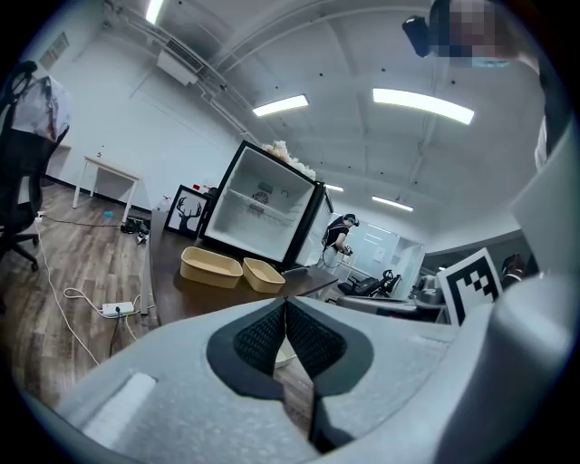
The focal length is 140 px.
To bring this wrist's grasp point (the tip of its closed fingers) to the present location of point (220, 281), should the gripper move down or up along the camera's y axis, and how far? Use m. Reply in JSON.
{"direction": "down", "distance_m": 0.079}

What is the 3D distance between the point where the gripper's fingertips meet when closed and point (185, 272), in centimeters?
30.6

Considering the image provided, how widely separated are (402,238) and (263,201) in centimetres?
558.2

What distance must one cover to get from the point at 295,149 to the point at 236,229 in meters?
4.621

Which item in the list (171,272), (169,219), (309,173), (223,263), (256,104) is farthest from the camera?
(256,104)

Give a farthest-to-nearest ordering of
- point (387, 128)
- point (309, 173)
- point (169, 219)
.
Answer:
point (387, 128), point (309, 173), point (169, 219)

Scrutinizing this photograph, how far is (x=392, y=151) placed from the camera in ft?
8.873

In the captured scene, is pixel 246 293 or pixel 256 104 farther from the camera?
pixel 256 104

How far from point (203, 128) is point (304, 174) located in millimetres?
3430

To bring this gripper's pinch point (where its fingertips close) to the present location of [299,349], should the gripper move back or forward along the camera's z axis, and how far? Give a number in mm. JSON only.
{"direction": "back", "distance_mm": 35}

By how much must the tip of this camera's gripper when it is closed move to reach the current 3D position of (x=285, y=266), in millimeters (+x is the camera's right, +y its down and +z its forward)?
(-12, 127, 539)

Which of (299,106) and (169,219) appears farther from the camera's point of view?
(299,106)

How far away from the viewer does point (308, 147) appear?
407.0cm

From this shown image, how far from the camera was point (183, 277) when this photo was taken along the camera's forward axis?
27.6 cm

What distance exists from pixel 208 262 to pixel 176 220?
11.47 inches

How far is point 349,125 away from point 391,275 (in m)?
3.418

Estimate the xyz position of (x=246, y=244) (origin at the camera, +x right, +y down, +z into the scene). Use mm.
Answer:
(-206, 75, 688)

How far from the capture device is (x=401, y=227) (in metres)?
4.013

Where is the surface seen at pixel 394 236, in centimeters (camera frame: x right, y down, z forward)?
(380.6, 22.5, 410.4)

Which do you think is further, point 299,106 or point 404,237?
point 404,237

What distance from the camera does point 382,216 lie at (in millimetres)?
4384

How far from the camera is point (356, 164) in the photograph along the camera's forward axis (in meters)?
3.872

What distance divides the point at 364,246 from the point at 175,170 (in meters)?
5.925

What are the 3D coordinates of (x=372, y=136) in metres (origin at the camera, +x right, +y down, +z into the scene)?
(2.090, -2.272, 2.621)

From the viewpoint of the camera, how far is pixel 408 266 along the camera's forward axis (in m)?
3.907

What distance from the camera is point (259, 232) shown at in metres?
0.816

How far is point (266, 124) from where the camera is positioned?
2959 millimetres
